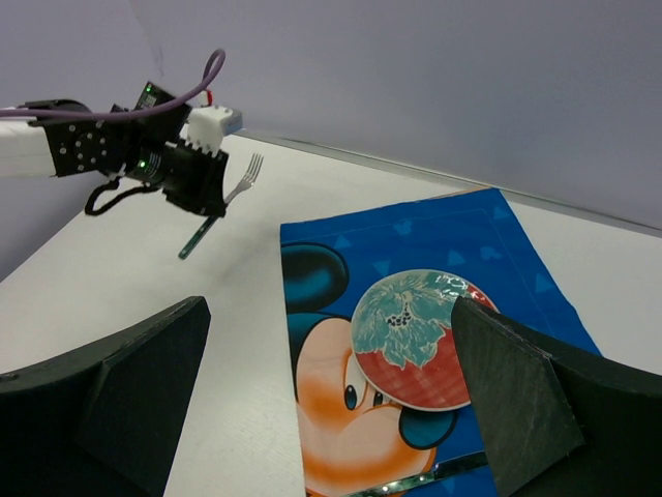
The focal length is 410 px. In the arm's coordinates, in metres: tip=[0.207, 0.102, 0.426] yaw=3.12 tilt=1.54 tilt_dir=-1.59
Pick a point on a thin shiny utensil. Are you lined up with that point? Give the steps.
Thin shiny utensil: pixel (424, 479)
Going straight down, the gripper lands at: (369, 493)
Gap right in the picture: about 0.065 m
Gap up in the picture: about 0.012 m
Picture right, in the arm's axes = (cos(yaw), sin(yaw)) = (cos(3.12), sin(3.12)) = (-1.000, 0.022)
Picture up, in the arm's axes = (-sin(yaw), cos(yaw)) = (-0.022, -1.000)
Move = gap right * picture right + gap up * picture up = 0.065 * (-1.000, 0.022) + 0.012 * (-0.022, -1.000) = (-0.065, -0.011) m
New position = tip + move = (0.207, 0.102) + (-0.065, -0.011) = (0.142, 0.091) m
Distance to move = sqrt((-0.065)^2 + (-0.011)^2) = 0.066 m
Lined up (within 0.02 m)? 0.066 >= 0.02, so no
